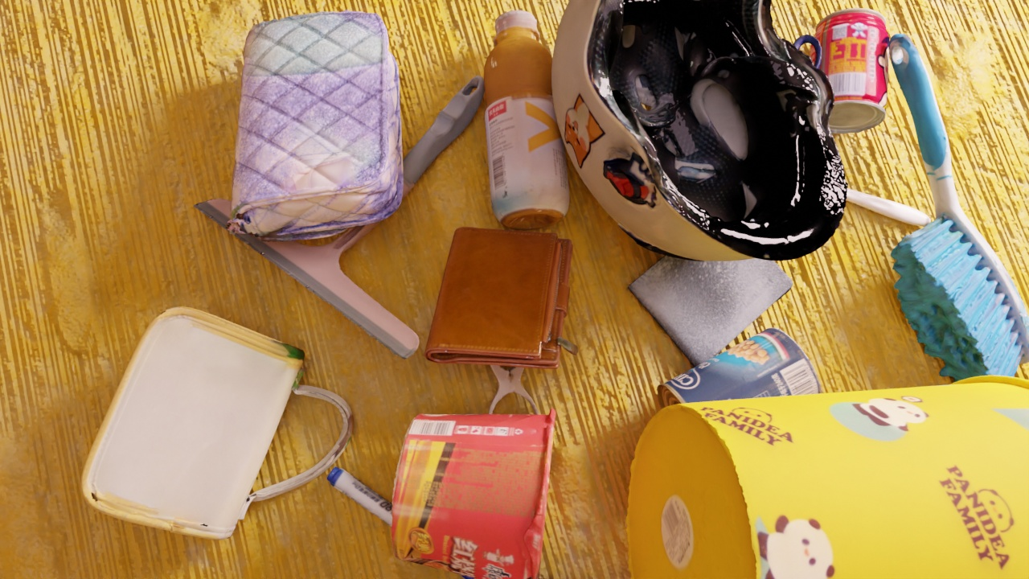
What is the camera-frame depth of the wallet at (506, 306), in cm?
60.2
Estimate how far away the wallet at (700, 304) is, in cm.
65.4
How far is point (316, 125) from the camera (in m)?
0.57
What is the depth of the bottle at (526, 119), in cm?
64.6
